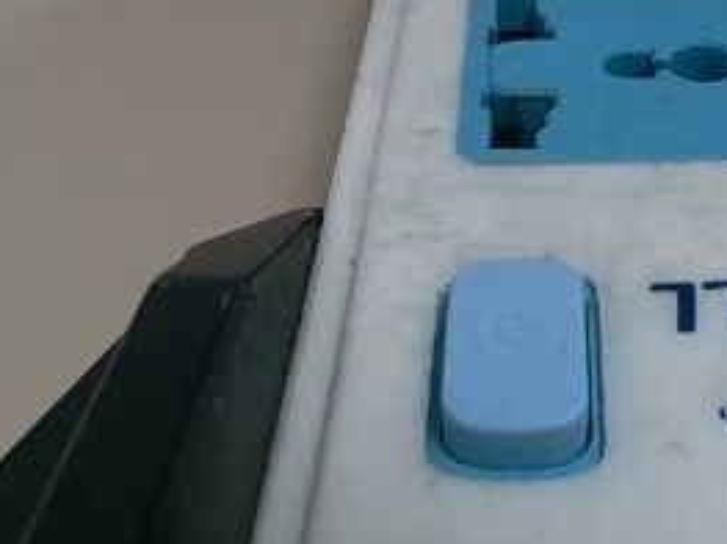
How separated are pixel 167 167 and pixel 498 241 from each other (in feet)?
0.250

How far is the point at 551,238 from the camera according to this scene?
0.288 ft

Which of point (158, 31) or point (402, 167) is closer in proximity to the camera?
point (402, 167)

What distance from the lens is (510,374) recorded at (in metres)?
0.075

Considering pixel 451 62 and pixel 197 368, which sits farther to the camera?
pixel 451 62

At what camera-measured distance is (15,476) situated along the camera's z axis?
6.8 cm

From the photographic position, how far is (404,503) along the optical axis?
73 millimetres

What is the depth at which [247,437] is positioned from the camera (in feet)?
0.247

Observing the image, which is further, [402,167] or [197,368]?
[402,167]

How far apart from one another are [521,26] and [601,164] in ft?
0.109

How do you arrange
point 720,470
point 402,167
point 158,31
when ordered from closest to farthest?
point 720,470
point 402,167
point 158,31

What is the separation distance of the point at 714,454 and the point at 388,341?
2.5 centimetres

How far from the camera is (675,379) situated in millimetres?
77

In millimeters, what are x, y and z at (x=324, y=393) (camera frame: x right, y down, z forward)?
(-3, 9, 82)

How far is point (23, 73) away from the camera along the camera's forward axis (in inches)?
6.96

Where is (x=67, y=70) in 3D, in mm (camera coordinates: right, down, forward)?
(-46, -32, 176)

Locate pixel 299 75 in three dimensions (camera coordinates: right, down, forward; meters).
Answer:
(-0.009, -0.030, 0.164)

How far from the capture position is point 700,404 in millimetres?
75

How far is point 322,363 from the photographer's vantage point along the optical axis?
8.4 cm

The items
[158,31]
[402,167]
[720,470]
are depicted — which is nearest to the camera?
[720,470]

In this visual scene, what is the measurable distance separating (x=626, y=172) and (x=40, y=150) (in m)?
0.098

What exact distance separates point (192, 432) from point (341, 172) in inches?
1.56

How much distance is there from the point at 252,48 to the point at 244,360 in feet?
0.342
